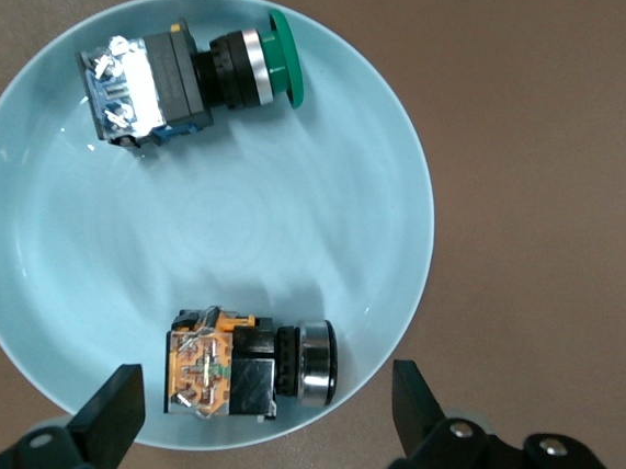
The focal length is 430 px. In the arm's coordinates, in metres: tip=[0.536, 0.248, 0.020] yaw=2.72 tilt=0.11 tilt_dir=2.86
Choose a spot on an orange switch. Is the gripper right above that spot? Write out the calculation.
Orange switch: pixel (238, 365)
Where the gripper would land: (270, 368)
Offset right in the image ~ -0.013 m
Offset up in the image ~ 0.002 m
Image right, in the arm's axes = (cos(yaw), sin(yaw)) = (cos(2.72), sin(2.72)) = (-0.912, 0.409)
Image up, in the arm's axes = (-sin(yaw), cos(yaw)) = (-0.409, -0.912)
Move = offset right * image right + offset up * image up = -0.013 * (-0.912, 0.409) + 0.002 * (-0.409, -0.912) = (0.011, -0.007) m
New position = tip + move = (0.536, 0.248) + (0.011, -0.007) = (0.547, 0.241) m
Length of the move = sqrt(0.011**2 + (-0.007)**2) = 0.013 m
Lined up (within 0.02 m)? 0.013 < 0.02, so yes
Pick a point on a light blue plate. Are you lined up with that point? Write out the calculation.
Light blue plate: pixel (273, 227)
Where the gripper would land: (270, 368)
Offset right in the image ~ 0.004 m
Offset up in the image ~ 0.053 m
Image right, in the arm's axes = (cos(yaw), sin(yaw)) = (cos(2.72), sin(2.72)) = (-0.912, 0.409)
Image up, in the arm's axes = (-sin(yaw), cos(yaw)) = (-0.409, -0.912)
Move = offset right * image right + offset up * image up = 0.004 * (-0.912, 0.409) + 0.053 * (-0.409, -0.912) = (-0.025, -0.047) m
New position = tip + move = (0.536, 0.248) + (-0.025, -0.047) = (0.511, 0.201) m
Length of the move = sqrt((-0.025)**2 + (-0.047)**2) = 0.053 m
Lined up (within 0.02 m)? 0.053 >= 0.02, so no
